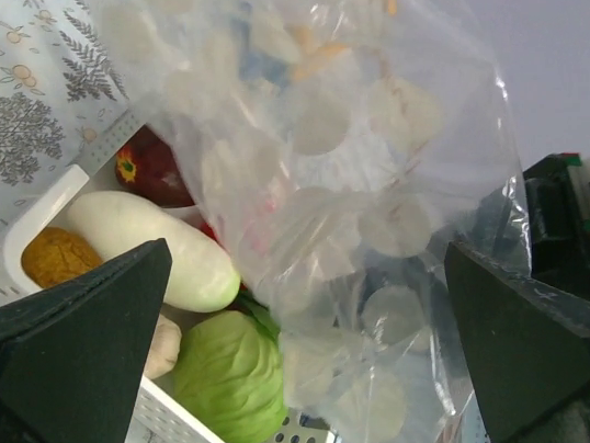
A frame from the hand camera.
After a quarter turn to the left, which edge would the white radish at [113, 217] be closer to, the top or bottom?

bottom

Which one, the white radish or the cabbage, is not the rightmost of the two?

the white radish

